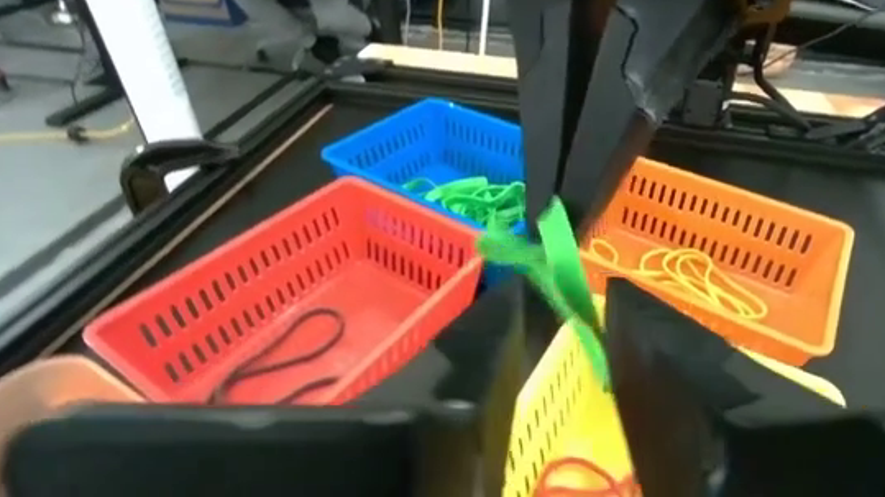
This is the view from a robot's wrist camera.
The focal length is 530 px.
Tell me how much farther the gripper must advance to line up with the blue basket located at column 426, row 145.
318 mm.
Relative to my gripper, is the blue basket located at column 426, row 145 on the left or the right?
Left.
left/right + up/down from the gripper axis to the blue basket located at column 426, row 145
Left: 85 mm, down: 43 mm.
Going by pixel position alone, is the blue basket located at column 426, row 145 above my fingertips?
Yes.
